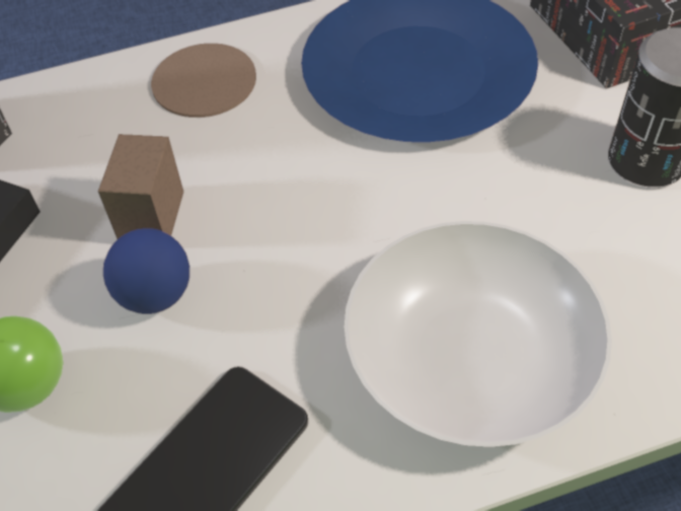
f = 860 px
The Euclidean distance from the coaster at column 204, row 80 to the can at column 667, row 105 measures 0.424m.
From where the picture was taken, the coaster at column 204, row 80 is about 0.836m away.
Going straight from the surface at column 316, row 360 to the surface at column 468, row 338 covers 0.116m.
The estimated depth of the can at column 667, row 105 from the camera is 0.662m.
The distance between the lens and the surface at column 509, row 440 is 0.564m.
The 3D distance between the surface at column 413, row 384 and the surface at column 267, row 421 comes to 0.110m.
